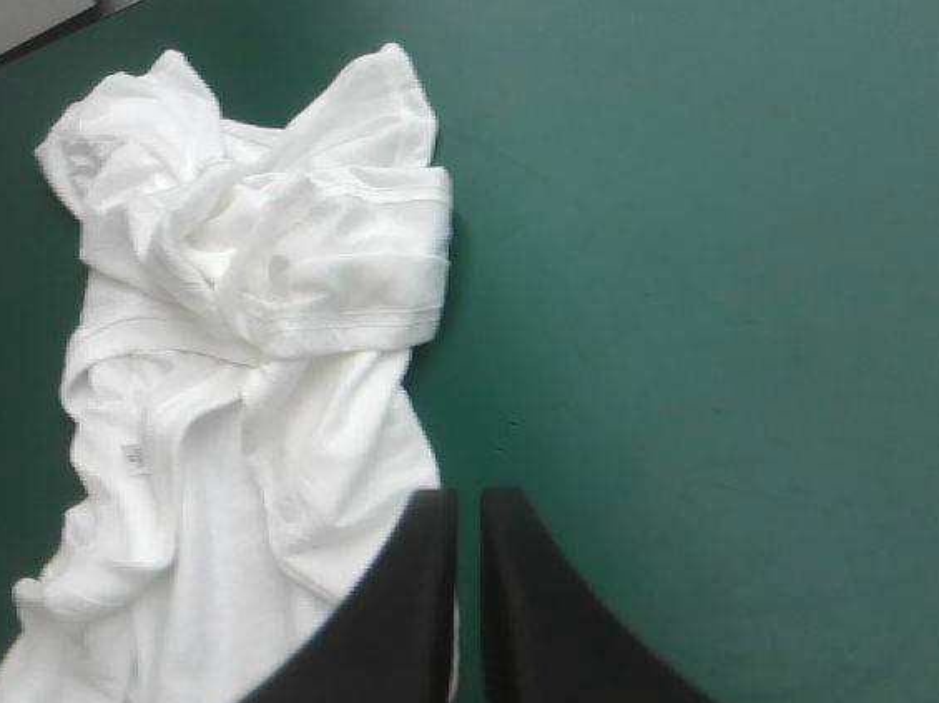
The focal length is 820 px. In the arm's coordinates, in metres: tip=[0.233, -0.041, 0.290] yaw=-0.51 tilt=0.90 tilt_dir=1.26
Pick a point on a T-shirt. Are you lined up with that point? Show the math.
T-shirt: pixel (256, 354)
Where the gripper would land if it went straight down: (623, 693)
Error right in the picture ~ -0.161 m
Error up in the picture ~ 0.161 m
Picture right, in the arm's axes = (cos(yaw), sin(yaw)) = (cos(-0.51), sin(-0.51)) = (0.873, -0.488)
Picture up, in the arm's axes = (-sin(yaw), cos(yaw)) = (0.488, 0.873)
Move = error right * picture right + error up * picture up = -0.161 * (0.873, -0.488) + 0.161 * (0.488, 0.873) = (-0.062, 0.219) m
Target = tip + move = (0.233, -0.041) + (-0.062, 0.219) = (0.171, 0.178) m
Length of the move = sqrt((-0.062)**2 + 0.219**2) = 0.228 m
Lined up (within 0.02 m)? 0.228 >= 0.02, so no
